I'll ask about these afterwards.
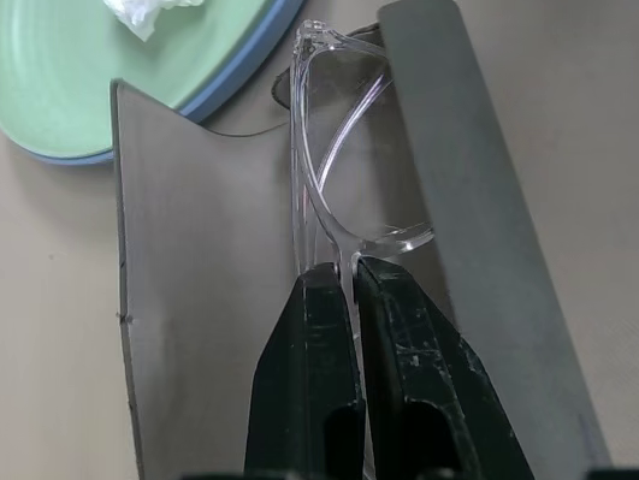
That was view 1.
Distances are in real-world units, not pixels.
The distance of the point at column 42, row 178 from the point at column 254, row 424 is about 21.2 cm.
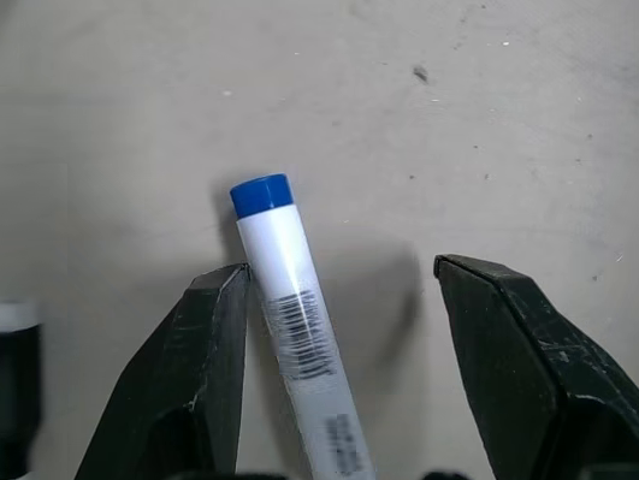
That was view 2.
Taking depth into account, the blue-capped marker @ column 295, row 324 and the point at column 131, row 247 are 4.5 cm apart.
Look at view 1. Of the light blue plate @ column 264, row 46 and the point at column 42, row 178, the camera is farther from the point at column 42, row 178.
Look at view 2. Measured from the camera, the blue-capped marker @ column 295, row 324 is 10.7 cm away.
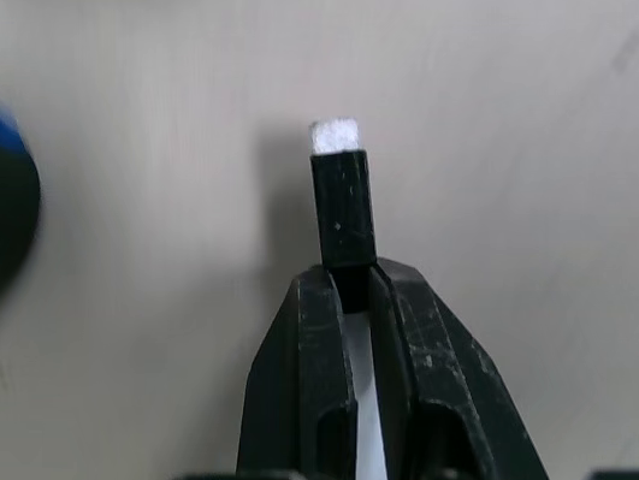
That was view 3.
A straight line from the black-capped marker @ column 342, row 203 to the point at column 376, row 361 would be 3.0 cm long.
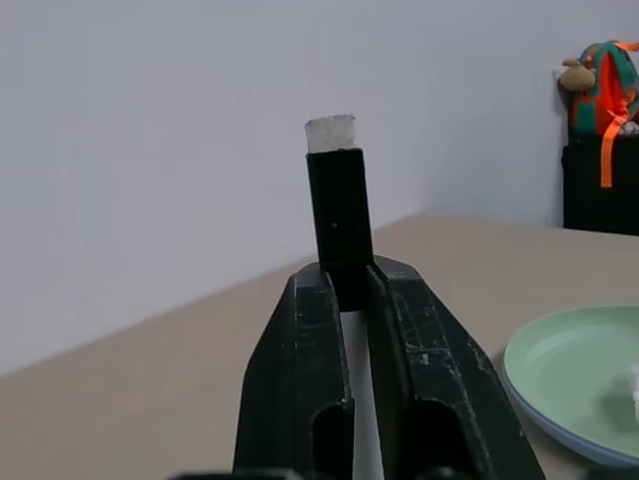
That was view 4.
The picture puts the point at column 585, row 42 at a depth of 112.2 cm.
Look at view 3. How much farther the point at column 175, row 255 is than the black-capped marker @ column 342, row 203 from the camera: 2.2 cm.
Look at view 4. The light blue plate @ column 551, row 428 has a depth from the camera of 31.5 cm.
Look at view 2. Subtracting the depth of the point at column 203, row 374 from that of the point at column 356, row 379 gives 5.5 cm.
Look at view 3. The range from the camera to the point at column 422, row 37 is 11.6 cm.
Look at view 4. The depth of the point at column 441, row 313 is 7.5 cm.
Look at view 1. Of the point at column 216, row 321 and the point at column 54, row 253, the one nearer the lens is the point at column 216, row 321.
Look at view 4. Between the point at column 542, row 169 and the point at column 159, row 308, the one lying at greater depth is the point at column 542, row 169.
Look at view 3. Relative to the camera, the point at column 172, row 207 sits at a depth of 11.5 cm.
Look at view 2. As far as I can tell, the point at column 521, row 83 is 12.5 cm from the camera.
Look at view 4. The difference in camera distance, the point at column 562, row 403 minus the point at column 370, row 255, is 25.1 cm.
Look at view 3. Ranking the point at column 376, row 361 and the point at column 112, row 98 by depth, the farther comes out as the point at column 112, row 98.
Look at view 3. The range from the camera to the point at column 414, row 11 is 11.6 cm.
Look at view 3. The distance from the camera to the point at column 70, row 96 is 11.3 cm.
